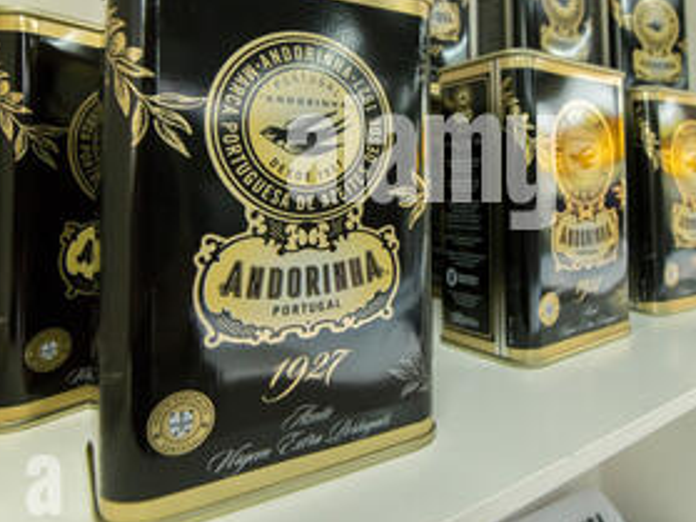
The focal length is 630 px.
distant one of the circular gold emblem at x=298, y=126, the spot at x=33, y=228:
The spot at x=33, y=228.
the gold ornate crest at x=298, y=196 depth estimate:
198 millimeters.
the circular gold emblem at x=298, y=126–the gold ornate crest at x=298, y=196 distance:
22 millimeters.
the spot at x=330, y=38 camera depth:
204 millimeters.
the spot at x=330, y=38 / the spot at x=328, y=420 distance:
120 millimeters.
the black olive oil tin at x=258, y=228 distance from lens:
190 millimeters.
